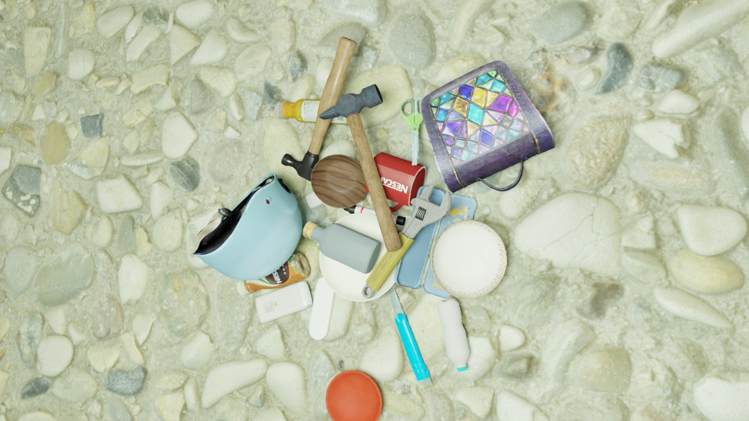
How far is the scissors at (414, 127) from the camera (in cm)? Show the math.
Opposite edges: (409, 98), (416, 165)
Physical size across the view ≈ 13.5 cm
Size in the image = √((416 - 409)² + (165 - 98)²) = 67 px
Focal length ≈ 540 px
Distance from the camera = focal length · physical size / size in the image = 540 · 13.5 / 67 = 108.8 cm
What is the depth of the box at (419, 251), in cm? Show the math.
Opposite edges: (457, 194), (427, 293)
Physical size across the view ≈ 20.6 cm
Size in the image = √((457 - 427)² + (293 - 194)²) = 103 px
Distance from the camera = focal length · physical size / size in the image = 540 · 20.6 / 103 = 108.0 cm
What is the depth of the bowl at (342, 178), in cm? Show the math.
Opposite edges: (310, 181), (365, 181)
Physical size across the view ≈ 11.3 cm
Size in the image = 365 - 310 = 55 px
Distance from the camera = focal length · physical size / size in the image = 540 · 11.3 / 55 = 110.9 cm
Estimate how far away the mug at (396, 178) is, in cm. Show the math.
Opposite edges: (392, 155), (393, 212)
Physical size across the view ≈ 11.5 cm
Size in the image = √((393 - 392)² + (212 - 155)²) = 57 px
Distance from the camera = focal length · physical size / size in the image = 540 · 11.5 / 57 = 108.9 cm
